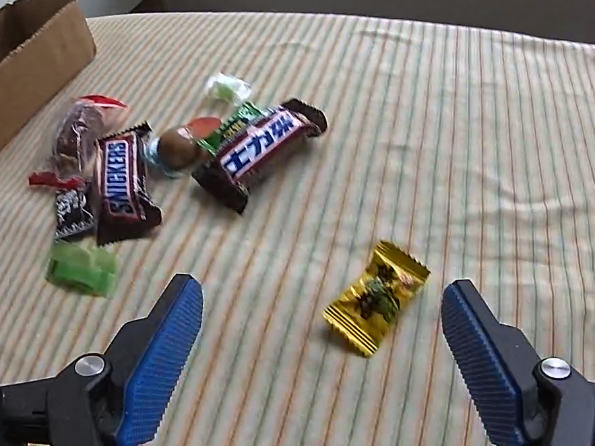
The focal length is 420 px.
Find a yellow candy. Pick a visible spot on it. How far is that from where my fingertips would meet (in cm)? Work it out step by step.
Where the fingertips would meet: pixel (321, 290), depth ≈ 12.9 cm
Yellow candy: pixel (362, 314), depth ≈ 17.1 cm
Ahead = object depth − fingertip depth = 17.1 − 12.9 = 4.2 cm
Right of the fingertips ≈ 1.8 cm
Down from the fingertips ≈ 2.3 cm
Distance = √(ahead² + right² + down²) = √(4.2² + 1.8² + 2.3²) = 5.1 cm
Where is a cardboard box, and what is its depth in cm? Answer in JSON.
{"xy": [21, 56], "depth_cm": 25.9}
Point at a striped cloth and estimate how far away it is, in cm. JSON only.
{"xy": [579, 180], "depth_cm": 21.3}
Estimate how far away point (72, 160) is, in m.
0.24
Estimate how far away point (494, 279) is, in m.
0.18
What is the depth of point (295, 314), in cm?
17.9
